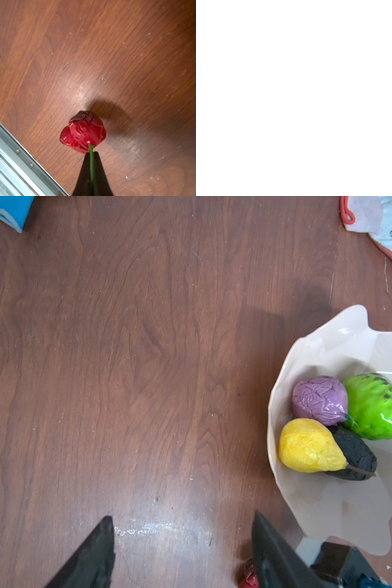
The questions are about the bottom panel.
Operator check: the wavy-rimmed shallow bowl at (x=351, y=332) left or right of TCP?
Answer: right
What is the remaining forward travel for the fingers to reach the wavy-rimmed shallow bowl at (x=351, y=332) (mm)? Roughly is fine.
Answer: 211
